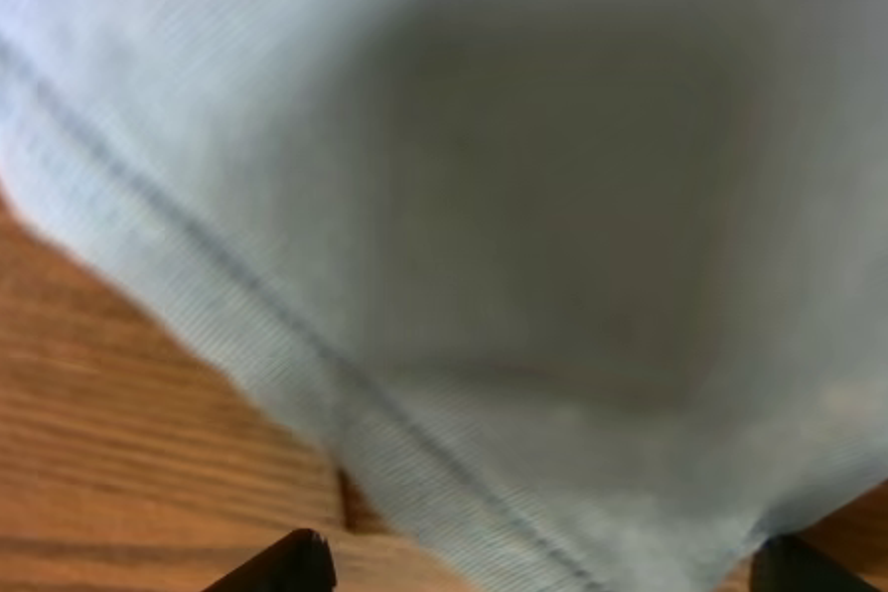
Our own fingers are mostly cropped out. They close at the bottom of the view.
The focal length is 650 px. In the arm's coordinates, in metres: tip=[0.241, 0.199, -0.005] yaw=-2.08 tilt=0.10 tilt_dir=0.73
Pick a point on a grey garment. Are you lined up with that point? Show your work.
Grey garment: at (628, 245)
Spot straight below the gripper: (542, 545)
Gap right in the image ≈ 0.011 m
Gap up in the image ≈ 0.048 m
Image right, in the arm's axes = (cos(yaw), sin(yaw)) = (cos(-2.08), sin(-2.08)) = (-0.487, -0.873)
Image up, in the arm's axes = (-sin(yaw), cos(yaw)) = (0.873, -0.487)
Move = gap right · image right + gap up · image up = 0.011 · (-0.487, -0.873) + 0.048 · (0.873, -0.487) = (0.037, -0.033) m
New position = tip + move = (0.241, 0.199) + (0.037, -0.033) = (0.278, 0.166) m
Length of the move = √(0.037² + (-0.033)²) = 0.050 m
Lined up (within 0.02 m)? 0.050 ≥ 0.02, so no
